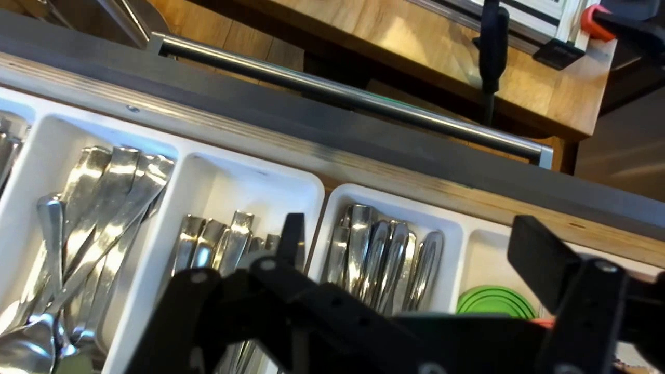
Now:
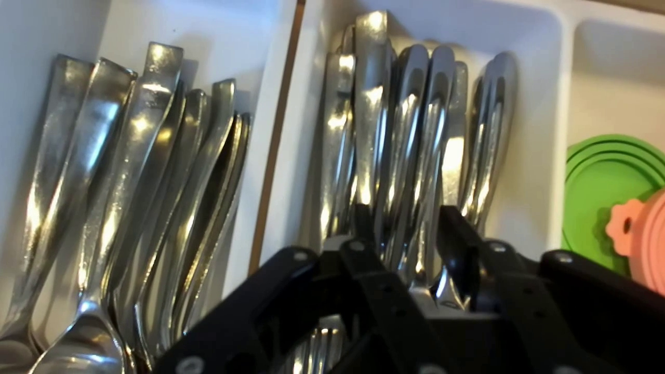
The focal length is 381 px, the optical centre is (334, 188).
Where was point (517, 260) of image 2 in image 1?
on the gripper
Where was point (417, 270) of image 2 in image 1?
hidden
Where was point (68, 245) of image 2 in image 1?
hidden
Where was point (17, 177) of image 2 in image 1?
[160, 284]
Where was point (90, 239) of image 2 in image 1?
hidden
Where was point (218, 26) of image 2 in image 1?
[274, 198]
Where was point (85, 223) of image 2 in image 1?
hidden
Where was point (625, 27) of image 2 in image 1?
[498, 233]
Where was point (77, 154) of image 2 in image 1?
hidden
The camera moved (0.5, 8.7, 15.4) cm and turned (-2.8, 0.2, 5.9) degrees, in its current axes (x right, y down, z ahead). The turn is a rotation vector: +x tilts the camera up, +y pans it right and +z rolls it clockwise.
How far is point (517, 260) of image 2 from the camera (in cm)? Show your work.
In image 1: it moves with the camera, so can't triangulate
Depth by eye ≈ 11.9 cm
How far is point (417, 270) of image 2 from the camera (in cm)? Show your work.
In image 1: hidden, so can't triangulate
Depth by eye ≈ 18.8 cm
